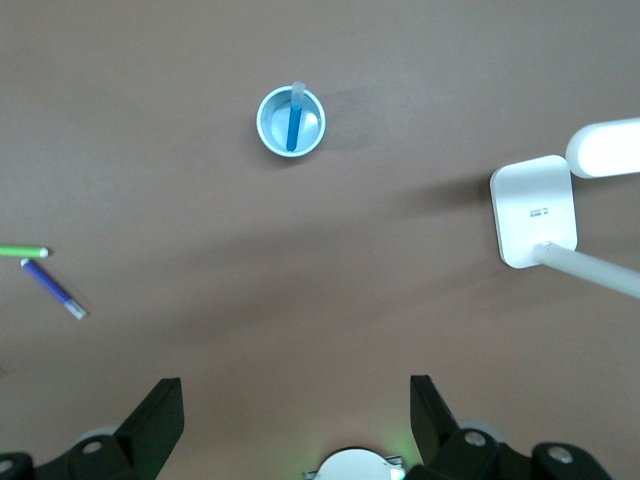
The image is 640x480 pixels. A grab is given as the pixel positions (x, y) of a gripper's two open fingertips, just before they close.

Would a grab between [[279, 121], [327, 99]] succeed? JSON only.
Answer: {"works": true}

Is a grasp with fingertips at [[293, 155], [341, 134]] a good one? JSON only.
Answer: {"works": false, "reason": "finger_hits_object"}

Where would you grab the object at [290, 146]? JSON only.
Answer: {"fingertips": [[275, 126], [334, 104]]}

